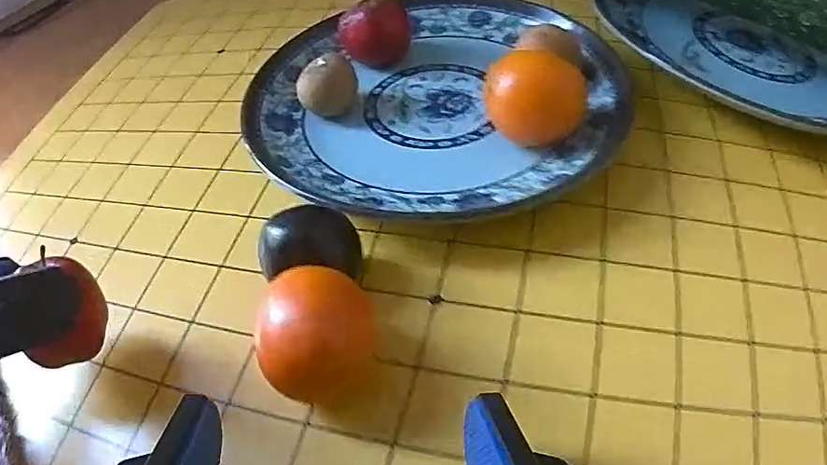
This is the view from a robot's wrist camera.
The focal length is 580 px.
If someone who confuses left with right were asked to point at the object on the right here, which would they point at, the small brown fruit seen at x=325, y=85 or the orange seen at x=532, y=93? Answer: the small brown fruit
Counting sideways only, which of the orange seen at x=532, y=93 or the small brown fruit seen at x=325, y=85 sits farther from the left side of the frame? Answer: the orange
